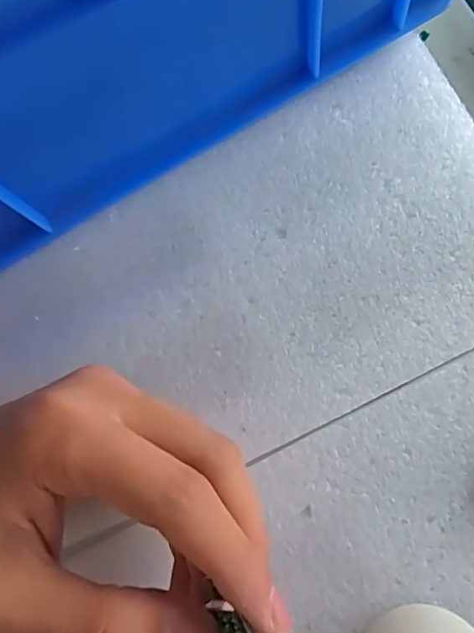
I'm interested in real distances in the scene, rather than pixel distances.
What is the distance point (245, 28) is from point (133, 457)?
0.538ft

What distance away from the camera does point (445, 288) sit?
21.9 centimetres

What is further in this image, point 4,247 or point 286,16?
point 4,247

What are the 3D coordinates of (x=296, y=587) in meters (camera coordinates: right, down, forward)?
(0.024, 0.106, 0.204)

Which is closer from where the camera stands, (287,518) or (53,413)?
(53,413)

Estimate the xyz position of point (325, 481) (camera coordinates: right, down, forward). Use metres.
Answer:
(0.037, 0.067, 0.209)

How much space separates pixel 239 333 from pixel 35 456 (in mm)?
98

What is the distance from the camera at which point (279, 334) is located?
22.4 centimetres

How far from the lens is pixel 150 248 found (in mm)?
243

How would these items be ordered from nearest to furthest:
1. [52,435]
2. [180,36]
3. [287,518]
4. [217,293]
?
[52,435] → [180,36] → [287,518] → [217,293]

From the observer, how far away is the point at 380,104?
0.787ft

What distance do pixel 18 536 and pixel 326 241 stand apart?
16.0 centimetres

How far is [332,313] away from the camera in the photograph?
0.733 ft

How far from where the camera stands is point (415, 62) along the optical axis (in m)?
0.241

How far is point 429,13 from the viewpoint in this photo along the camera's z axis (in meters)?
0.241

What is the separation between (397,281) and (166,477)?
0.132 meters

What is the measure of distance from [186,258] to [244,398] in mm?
69

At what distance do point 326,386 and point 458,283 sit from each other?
0.076m

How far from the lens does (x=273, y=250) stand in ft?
0.761

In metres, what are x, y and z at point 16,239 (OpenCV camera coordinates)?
(-0.097, -0.035, 0.239)

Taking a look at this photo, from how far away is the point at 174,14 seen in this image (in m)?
0.172

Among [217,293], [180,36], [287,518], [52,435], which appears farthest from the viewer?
[217,293]

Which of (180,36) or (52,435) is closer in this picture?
(52,435)
